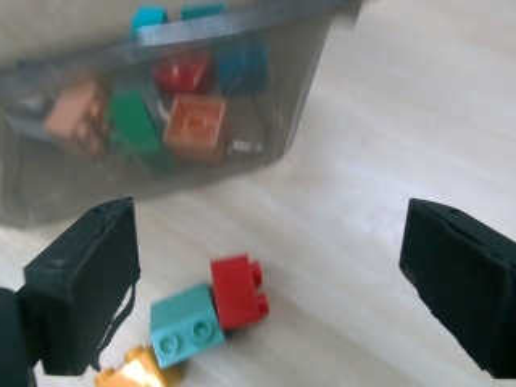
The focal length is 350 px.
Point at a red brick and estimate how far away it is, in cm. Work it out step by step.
Position in the image: (239, 292)
Endpoints: (231, 256), (246, 325)
Size in pixels = √((246 − 231)² + (325 − 256)²) = 71 px
Physical size ≈ 3.2 cm
Distance from the camera = focal length × physical size ÷ size in pixels = 350 × 3.2 ÷ 71 = 15.8 cm
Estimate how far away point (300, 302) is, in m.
0.190
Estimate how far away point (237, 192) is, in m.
0.219
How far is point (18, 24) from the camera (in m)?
0.295
